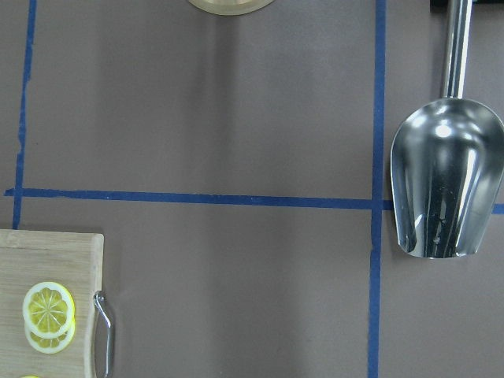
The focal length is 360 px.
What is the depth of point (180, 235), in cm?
39.6
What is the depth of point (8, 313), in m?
0.40
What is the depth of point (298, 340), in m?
0.37
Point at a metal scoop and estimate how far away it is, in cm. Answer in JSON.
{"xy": [446, 157], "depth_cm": 32.9}
